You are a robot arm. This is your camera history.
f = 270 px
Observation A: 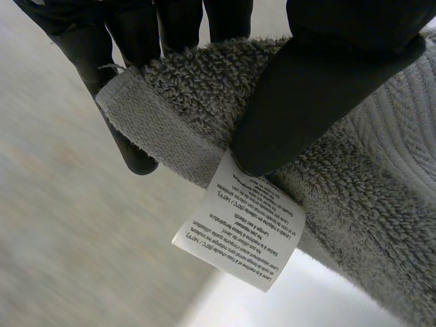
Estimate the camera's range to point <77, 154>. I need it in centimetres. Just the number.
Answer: 52.9
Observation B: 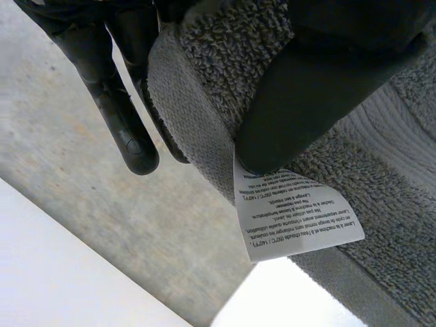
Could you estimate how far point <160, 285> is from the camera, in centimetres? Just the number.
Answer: 70.9
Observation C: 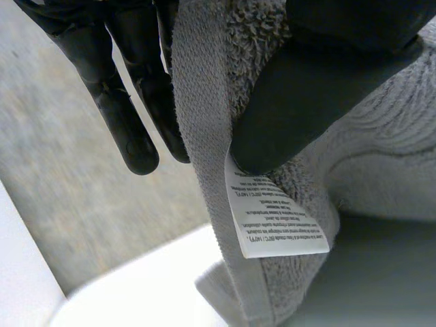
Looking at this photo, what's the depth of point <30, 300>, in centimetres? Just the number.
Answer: 43.5
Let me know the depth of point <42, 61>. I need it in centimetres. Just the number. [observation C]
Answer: 51.6
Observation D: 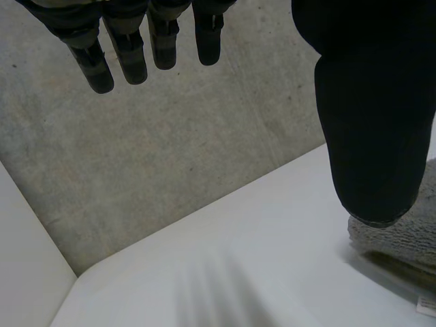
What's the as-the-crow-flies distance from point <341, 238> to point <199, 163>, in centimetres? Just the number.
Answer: 37.7
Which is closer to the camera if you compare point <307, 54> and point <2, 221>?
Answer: point <2, 221>
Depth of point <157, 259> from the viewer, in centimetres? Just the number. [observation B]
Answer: 70.9
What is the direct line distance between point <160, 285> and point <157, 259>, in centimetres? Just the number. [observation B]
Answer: 7.0
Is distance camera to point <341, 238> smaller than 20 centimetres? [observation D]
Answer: No
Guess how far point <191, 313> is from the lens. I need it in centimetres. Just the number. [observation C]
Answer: 33.9
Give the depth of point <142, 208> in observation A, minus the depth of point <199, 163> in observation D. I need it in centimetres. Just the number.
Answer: -10.1
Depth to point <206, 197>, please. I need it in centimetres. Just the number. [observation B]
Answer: 72.1
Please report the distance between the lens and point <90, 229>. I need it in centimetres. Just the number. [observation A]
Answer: 53.1
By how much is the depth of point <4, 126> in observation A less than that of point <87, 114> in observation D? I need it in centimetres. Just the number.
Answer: 10.4
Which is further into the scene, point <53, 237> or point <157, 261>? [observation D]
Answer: point <53, 237>
